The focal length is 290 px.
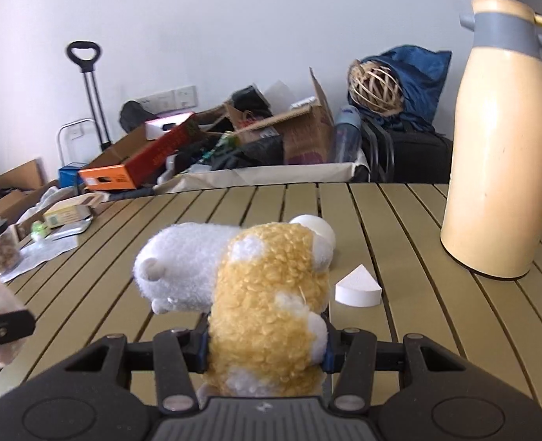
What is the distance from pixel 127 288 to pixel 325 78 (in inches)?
38.15

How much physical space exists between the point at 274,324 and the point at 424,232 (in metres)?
0.347

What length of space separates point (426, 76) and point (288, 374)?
988 millimetres

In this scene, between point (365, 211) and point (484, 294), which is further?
point (365, 211)

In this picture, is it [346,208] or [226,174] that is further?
[226,174]

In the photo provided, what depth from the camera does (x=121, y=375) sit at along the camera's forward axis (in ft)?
0.210

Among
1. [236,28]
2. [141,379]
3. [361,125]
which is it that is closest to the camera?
[141,379]

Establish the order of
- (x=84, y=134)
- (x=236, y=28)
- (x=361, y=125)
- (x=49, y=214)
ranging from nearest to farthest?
1. (x=49, y=214)
2. (x=361, y=125)
3. (x=236, y=28)
4. (x=84, y=134)

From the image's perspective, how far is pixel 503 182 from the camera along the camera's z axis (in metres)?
0.225

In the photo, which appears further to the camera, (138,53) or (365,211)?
(138,53)

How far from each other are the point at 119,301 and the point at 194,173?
0.405 m

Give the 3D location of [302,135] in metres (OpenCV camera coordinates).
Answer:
(0.078, -0.211, 0.704)

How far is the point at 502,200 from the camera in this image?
0.232 m

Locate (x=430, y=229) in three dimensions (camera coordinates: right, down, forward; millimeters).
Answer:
(230, 8, 376)

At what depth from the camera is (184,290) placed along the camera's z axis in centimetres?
13.4

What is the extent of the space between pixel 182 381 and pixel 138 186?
0.705m

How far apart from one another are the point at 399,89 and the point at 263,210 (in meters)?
0.674

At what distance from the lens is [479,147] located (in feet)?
0.790

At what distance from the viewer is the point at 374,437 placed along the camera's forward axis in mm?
42

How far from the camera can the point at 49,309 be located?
29.5 cm

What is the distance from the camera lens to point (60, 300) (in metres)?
0.312

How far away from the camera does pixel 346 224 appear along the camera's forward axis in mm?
413

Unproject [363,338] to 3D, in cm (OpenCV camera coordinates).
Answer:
(3.1, 3.8, 8.8)
